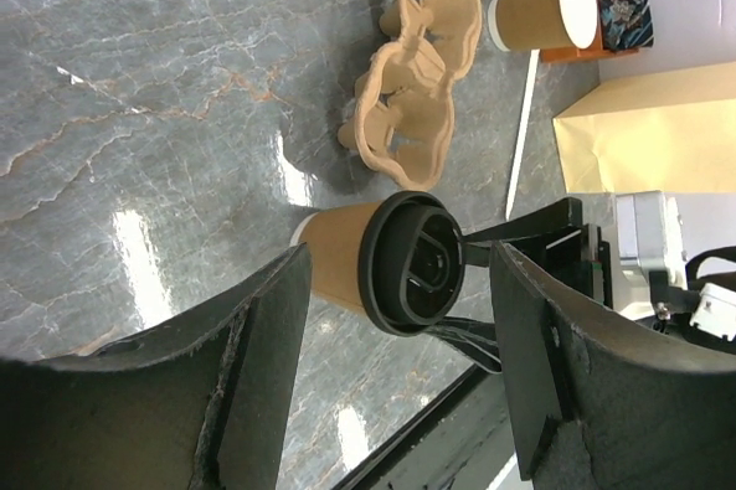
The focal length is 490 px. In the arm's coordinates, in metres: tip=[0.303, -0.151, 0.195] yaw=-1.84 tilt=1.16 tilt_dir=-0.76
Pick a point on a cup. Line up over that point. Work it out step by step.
Cup: at (361, 259)
Where the gripper would land: (164, 241)
Gap right in the picture ≈ 0.071 m
Gap up in the picture ≈ -0.010 m
Picture right, in the arm's axes = (cos(yaw), sin(yaw)) = (cos(-1.84), sin(-1.84)) = (-0.266, -0.964)
Picture up, in the arm's axes = (-sin(yaw), cos(yaw)) = (0.964, -0.266)
Move = gap right · picture right + gap up · picture up = 0.071 · (-0.266, -0.964) + (-0.010) · (0.964, -0.266) = (-0.029, -0.066) m
New position = tip + move = (0.303, -0.151) + (-0.029, -0.066) = (0.274, -0.217) m
Distance to move = √((-0.029)² + (-0.066)²) = 0.072 m
Already lined up (within 0.02 m)? 0.072 ≥ 0.02, so no
